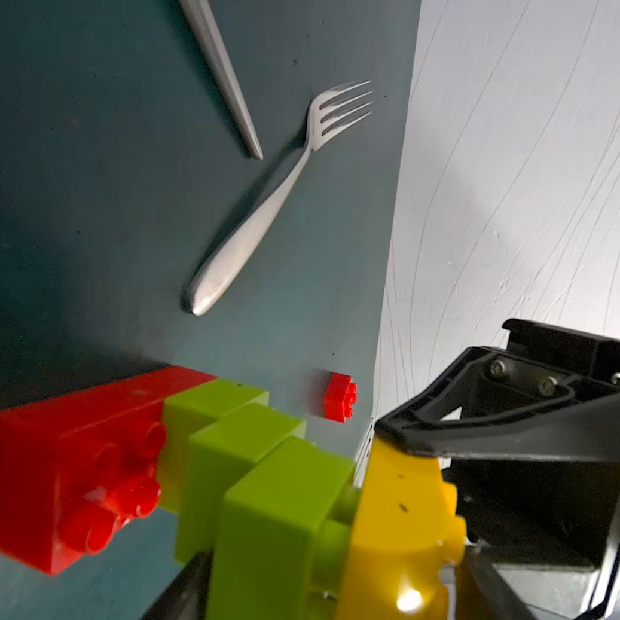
Q: In 3D, how far are the fingertips from the fork handle @ (225, 262)?
A: About 4.6 inches.
Q: In 3D, how far are the fingertips from the lime green brick @ (281, 536)?
A: About 1.2 inches.
